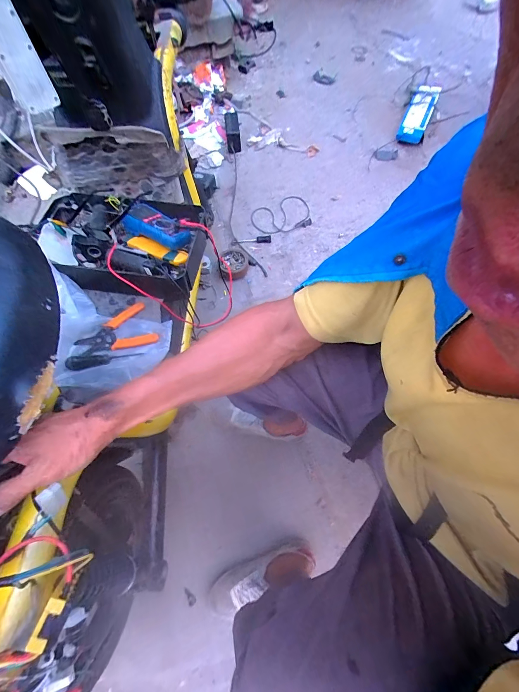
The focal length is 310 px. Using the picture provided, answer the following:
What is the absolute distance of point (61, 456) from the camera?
11.82 inches

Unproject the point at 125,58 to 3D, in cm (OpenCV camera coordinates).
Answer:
(-24.6, -52.8, 56.5)

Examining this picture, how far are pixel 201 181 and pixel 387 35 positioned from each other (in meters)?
1.40

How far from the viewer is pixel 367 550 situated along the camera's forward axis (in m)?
0.43

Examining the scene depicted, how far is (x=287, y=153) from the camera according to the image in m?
1.32

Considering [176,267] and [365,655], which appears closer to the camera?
[365,655]

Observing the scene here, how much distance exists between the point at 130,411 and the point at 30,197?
139.1cm

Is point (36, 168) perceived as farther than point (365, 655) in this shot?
Yes

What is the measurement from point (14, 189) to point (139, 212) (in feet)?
3.21

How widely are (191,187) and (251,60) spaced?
139.7cm

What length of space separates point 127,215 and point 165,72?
306 millimetres

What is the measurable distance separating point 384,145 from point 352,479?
4.355ft

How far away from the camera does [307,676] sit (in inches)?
12.13

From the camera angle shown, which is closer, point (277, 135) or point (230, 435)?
point (230, 435)

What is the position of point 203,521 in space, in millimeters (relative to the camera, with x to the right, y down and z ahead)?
(-143, 449, 789)

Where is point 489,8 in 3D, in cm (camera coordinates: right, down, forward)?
(120.5, -176.9, 161.7)

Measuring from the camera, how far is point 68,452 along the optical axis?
0.998 feet

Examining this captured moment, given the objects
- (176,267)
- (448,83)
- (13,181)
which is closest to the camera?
(176,267)

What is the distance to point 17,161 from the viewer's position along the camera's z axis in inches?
46.62

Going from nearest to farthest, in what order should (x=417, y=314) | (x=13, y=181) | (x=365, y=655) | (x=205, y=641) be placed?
(x=417, y=314), (x=365, y=655), (x=205, y=641), (x=13, y=181)

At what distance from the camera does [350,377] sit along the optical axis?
0.49 meters

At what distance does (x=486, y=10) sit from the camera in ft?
5.33

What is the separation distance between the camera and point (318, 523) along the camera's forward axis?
2.619ft
